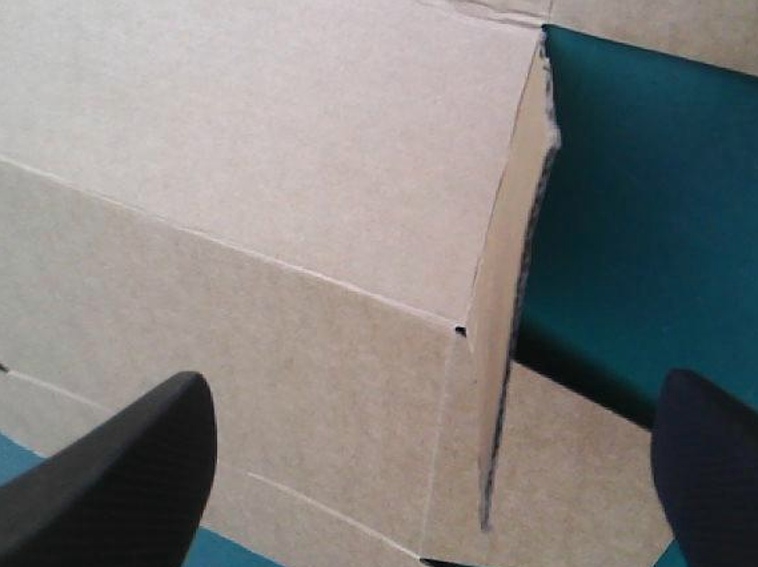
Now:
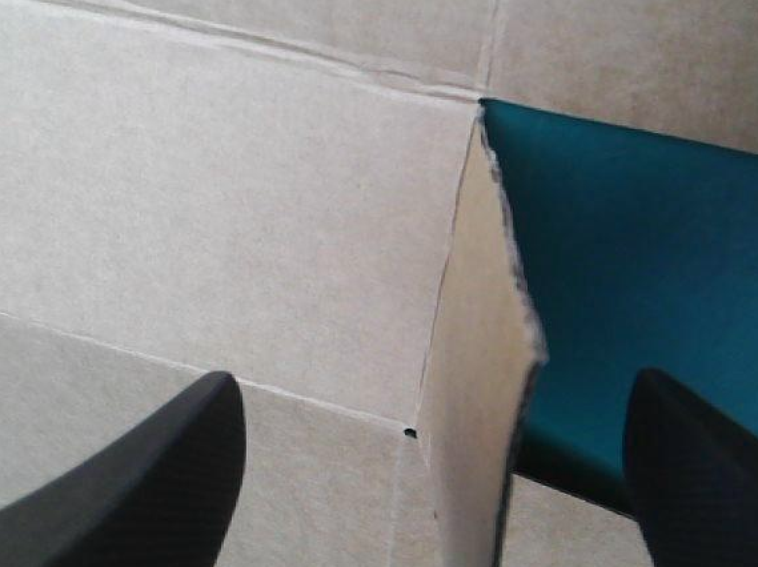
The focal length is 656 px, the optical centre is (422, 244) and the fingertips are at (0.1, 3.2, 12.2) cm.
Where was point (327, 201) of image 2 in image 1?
[407, 115]
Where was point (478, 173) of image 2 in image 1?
[534, 79]
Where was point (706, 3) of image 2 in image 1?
out of view
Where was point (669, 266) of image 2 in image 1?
[699, 186]
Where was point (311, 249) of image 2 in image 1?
[390, 159]
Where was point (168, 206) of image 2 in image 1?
[278, 117]
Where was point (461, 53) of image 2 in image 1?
out of view
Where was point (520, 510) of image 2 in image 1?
[553, 419]
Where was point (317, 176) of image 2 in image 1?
[402, 93]
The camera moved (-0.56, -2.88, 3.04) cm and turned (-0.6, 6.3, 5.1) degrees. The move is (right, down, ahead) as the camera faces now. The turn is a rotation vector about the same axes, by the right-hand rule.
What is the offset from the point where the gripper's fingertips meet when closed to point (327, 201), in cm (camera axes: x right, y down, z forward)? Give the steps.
Same point in image 1: (407, 115)
Lens distortion: small
With the camera's turn undone = (407, 115) rotated by (0.6, -6.3, -5.1) degrees = (322, 112)
Parallax in y = 112 - 201 = -89 px
Pixels from centre = 112 - 244 = -132 px
Depth = (focal length · move down - pixels from centre · move ahead) / parallax = (656 · (-2.88) - (-132) · 3.04) / (-89) = (-1889.28 - (-401.28)) / (-89) = -1488 / (-89) = 16.7 cm
Right of the camera = (x - centre x) · depth / focal length = (327 - 422) · 16.7 / 656 = -2.4 cm
Down from the camera = (y - centre y) · depth / focal length = (201 - 244) · 16.7 / 656 = -1.1 cm
From the fingertips = (right, down, depth) - fingertips = (-2.4, -1.1, 16.7) - (0.1, 3.2, 12.2) = (-2.5, -4.3, 4.5) cm
Would closing now pinch that exact spot? no
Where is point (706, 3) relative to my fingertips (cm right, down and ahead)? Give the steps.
Same point in image 1: out of view, so can't triangulate
Depth ≈ 11.9 cm
Right of the camera = (x - centre x) · depth / focal length = (706 - 422) · 11.9 / 656 = 5.2 cm
Down from the camera = (y - centre y) · depth / focal length = (3 - 244) · 11.9 / 656 = -4.4 cm
From the fingertips = (right, down, depth) - fingertips = (5.2, -4.4, 11.9) - (0.1, 3.2, 12.2) = (5.1, -7.6, -0.3) cm
Would closing now pinch that exact spot? no
